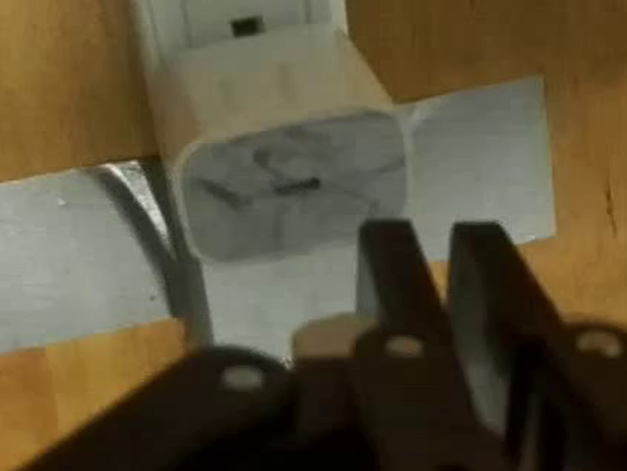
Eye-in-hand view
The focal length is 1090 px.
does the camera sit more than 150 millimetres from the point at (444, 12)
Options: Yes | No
Yes
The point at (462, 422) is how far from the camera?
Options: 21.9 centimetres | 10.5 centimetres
10.5 centimetres
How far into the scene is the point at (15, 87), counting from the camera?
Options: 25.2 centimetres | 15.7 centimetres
25.2 centimetres
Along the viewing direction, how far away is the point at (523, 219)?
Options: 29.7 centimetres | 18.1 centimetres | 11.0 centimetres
29.7 centimetres
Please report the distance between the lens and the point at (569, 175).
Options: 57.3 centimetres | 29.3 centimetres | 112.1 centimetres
29.3 centimetres
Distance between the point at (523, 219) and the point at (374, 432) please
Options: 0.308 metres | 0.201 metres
0.201 metres
